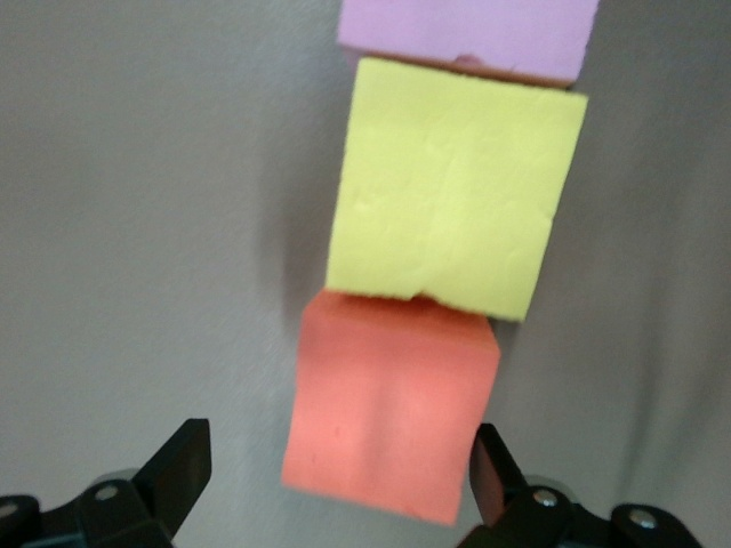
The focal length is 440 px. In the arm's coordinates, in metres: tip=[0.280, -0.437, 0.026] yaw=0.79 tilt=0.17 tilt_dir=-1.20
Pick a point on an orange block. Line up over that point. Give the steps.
Orange block: pixel (393, 404)
Going straight down, the gripper lands at: (341, 446)
Error right in the image ~ 0.019 m
Error up in the image ~ 0.030 m
Image right, in the arm's axes = (cos(yaw), sin(yaw)) = (cos(0.79), sin(0.79)) = (0.704, 0.710)
Image up, in the arm's axes = (-sin(yaw), cos(yaw)) = (-0.710, 0.704)
Move = error right * image right + error up * image up = 0.019 * (0.704, 0.710) + 0.030 * (-0.710, 0.704) = (-0.008, 0.035) m
Goal = tip + move = (0.280, -0.437) + (-0.008, 0.035) = (0.272, -0.402) m
Distance to move = sqrt((-0.008)**2 + 0.035**2) = 0.036 m
Lined up to begin with (within 0.02 m)? 0.036 >= 0.02, so no
